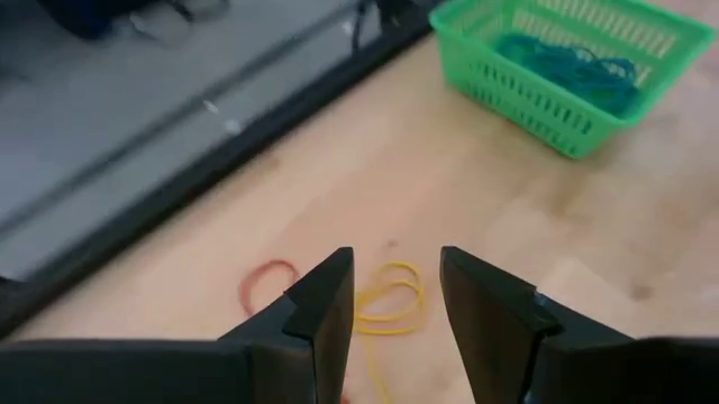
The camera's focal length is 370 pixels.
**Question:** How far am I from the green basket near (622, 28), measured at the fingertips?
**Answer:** About 28.3 cm straight-line.

